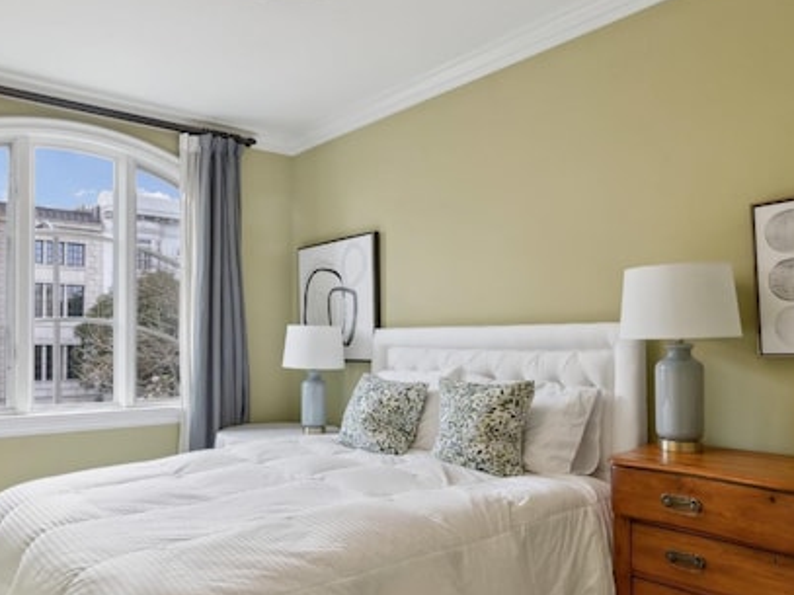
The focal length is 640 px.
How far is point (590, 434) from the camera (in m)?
2.598
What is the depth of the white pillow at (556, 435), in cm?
257.0
